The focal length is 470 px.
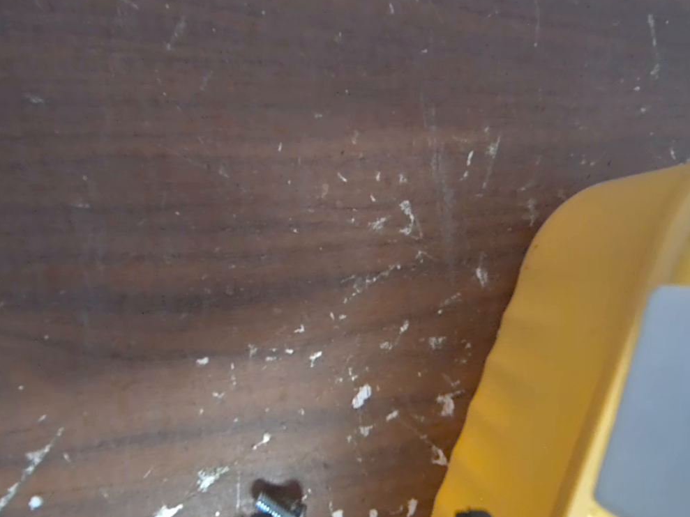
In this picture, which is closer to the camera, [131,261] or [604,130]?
[131,261]

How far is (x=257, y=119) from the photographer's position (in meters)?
0.137

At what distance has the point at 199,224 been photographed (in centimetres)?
13.5

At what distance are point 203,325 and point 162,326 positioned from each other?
11 mm

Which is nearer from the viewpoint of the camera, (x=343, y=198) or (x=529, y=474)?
(x=529, y=474)

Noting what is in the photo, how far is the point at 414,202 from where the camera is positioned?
0.152 m

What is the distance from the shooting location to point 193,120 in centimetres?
13.3

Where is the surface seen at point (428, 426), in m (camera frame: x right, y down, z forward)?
(0.029, 0.054, 0.159)

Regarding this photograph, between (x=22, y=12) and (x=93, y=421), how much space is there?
0.329 ft

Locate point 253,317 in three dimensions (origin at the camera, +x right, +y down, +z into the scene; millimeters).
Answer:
(-27, 17, 141)

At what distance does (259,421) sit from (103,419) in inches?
1.68

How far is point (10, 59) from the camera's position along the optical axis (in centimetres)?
12.0

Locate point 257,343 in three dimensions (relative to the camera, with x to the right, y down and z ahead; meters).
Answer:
(-0.026, 0.024, 0.141)

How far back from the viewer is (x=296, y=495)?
5.83 inches

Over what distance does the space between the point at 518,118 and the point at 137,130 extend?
0.120 m

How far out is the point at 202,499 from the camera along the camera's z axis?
14.0 cm

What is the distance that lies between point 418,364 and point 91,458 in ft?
0.328

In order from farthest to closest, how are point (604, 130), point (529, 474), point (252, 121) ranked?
1. point (604, 130)
2. point (252, 121)
3. point (529, 474)

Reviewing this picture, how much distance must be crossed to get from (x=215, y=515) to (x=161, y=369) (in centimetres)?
4.6

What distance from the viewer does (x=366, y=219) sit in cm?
14.8

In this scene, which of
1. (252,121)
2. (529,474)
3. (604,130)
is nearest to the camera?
(529,474)

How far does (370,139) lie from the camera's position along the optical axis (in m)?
0.147
